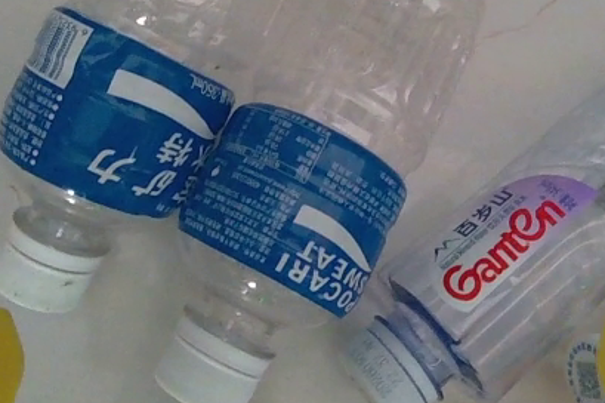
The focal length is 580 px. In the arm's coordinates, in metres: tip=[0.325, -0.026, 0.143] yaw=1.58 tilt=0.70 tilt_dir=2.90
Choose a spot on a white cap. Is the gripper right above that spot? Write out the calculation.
White cap: at (204, 372)
Where the gripper would land: (254, 301)
Gap right in the picture ≈ -0.013 m
Gap up in the picture ≈ -0.020 m
Picture right, in the arm's axes = (cos(yaw), sin(yaw)) = (cos(1.58), sin(1.58)) = (-0.009, 1.000)
Picture up, in the arm's axes = (-sin(yaw), cos(yaw)) = (-1.000, -0.009)
Move = gap right · picture right + gap up · picture up = -0.013 · (-0.009, 1.000) + (-0.020) · (-1.000, -0.009) = (0.020, -0.013) m
Target = tip + move = (0.325, -0.026) + (0.020, -0.013) = (0.345, -0.039) m
Length of the move = √(0.020² + (-0.013)²) = 0.024 m
Lined up (within 0.02 m)? 0.024 ≥ 0.02, so no
